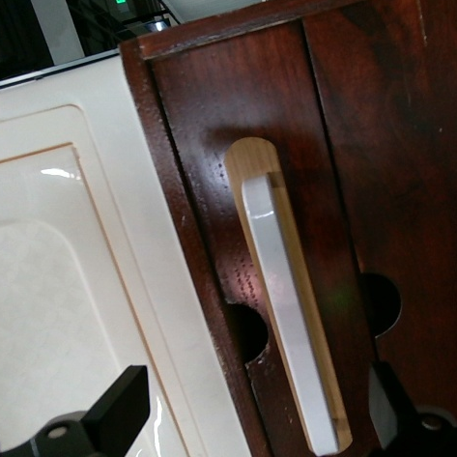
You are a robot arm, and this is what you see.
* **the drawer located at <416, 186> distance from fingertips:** 12 cm
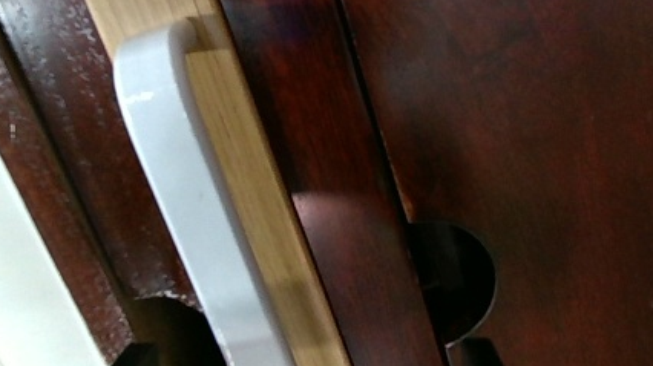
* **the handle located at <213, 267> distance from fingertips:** 5 cm
